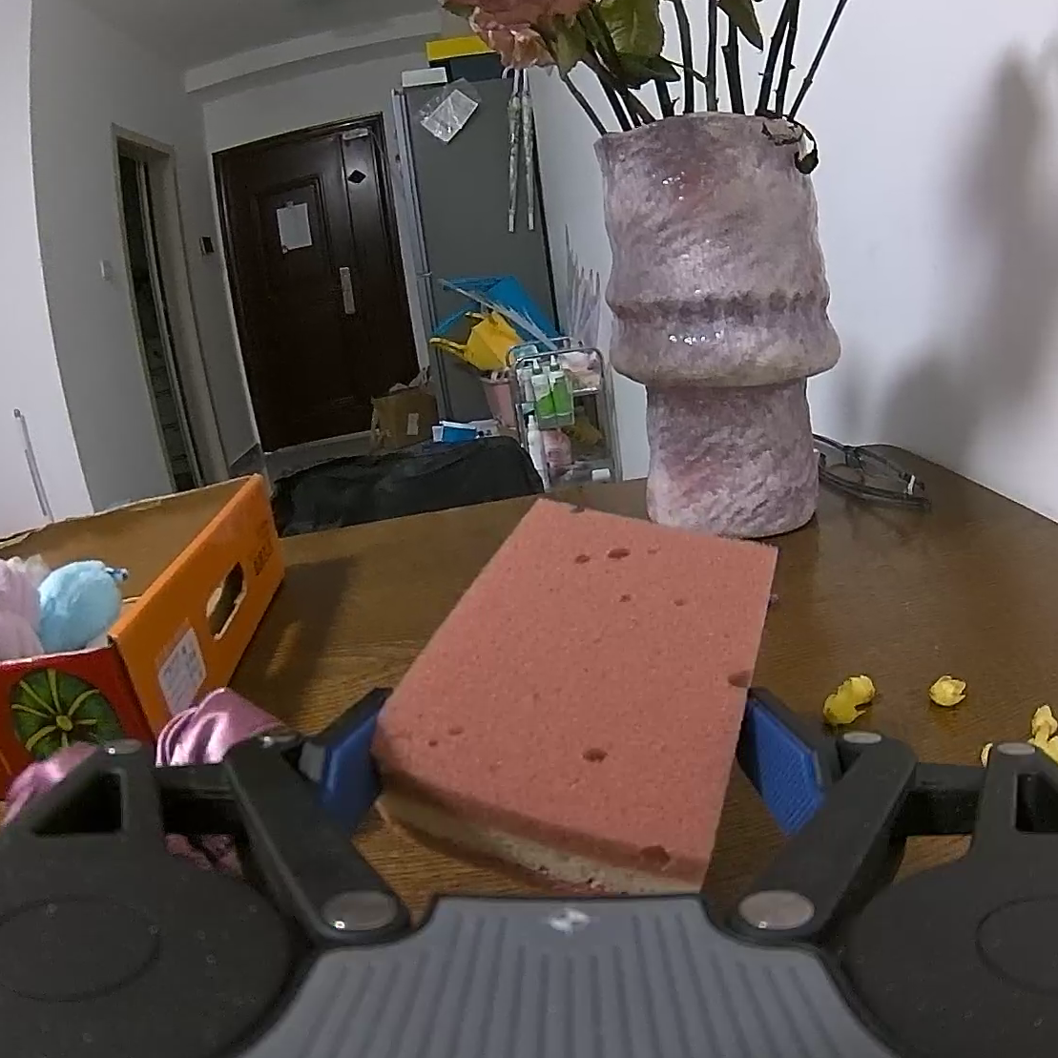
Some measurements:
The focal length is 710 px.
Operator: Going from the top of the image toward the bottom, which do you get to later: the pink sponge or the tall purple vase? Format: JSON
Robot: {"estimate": "the pink sponge"}
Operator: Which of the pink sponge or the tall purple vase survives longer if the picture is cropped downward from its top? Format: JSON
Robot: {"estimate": "the pink sponge"}
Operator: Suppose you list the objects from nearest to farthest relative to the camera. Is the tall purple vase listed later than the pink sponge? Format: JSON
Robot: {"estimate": "yes"}
